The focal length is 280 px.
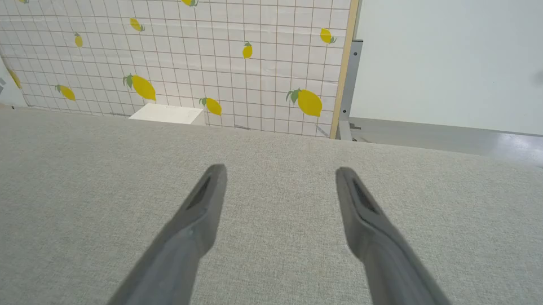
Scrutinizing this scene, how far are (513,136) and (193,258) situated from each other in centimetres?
128.4

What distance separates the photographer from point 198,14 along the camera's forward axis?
0.798m

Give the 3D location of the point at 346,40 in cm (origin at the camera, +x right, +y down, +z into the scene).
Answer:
(21.0, -30.9, 76.2)

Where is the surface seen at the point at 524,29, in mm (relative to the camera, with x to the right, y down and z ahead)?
(772, -375, 811)

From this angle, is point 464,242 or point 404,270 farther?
point 464,242

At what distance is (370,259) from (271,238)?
18.9 centimetres

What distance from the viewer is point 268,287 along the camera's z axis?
0.219 metres

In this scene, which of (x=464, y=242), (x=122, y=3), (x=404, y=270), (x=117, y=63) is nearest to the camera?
(x=404, y=270)

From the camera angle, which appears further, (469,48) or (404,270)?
(469,48)

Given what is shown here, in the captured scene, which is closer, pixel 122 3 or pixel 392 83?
pixel 122 3

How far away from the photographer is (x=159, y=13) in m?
0.816

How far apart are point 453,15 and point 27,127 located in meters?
1.091

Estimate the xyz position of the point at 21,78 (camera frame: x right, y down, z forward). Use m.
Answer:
(-0.962, -0.287, 1.041)

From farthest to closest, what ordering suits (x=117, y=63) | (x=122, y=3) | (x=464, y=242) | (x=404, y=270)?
1. (x=117, y=63)
2. (x=122, y=3)
3. (x=464, y=242)
4. (x=404, y=270)

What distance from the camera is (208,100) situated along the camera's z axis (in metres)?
0.949

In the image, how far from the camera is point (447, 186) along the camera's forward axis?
332 mm

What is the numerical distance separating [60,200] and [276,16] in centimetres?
68.2

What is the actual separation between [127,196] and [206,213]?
0.836ft

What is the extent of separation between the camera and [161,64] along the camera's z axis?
0.907 metres

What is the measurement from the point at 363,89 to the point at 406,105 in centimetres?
17.0

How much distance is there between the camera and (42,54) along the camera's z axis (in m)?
0.965

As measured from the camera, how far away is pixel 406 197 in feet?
1.024

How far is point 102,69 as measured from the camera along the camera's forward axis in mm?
956
